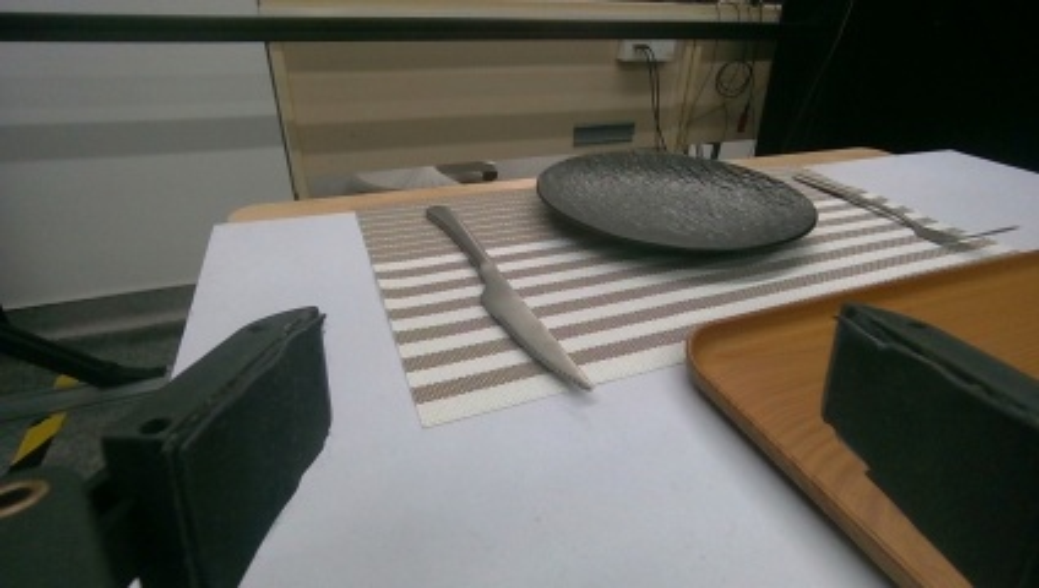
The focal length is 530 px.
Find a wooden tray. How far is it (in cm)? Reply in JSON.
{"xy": [755, 354], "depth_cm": 26.0}
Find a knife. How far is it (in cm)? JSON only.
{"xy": [503, 302], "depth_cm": 29.4}
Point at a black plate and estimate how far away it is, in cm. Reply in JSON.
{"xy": [657, 199], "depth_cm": 42.6}
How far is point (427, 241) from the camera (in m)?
0.369
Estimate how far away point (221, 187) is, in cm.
127.5
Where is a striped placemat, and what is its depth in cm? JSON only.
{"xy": [618, 297], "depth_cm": 31.0}
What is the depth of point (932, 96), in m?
1.156
